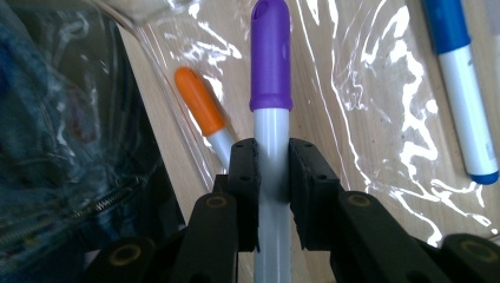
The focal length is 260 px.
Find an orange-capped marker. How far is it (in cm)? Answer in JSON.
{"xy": [199, 109], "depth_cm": 16.6}
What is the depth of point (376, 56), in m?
0.164
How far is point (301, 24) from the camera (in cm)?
16.3
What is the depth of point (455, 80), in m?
0.152
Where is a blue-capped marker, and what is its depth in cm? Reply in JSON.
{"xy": [462, 89], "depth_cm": 15.2}
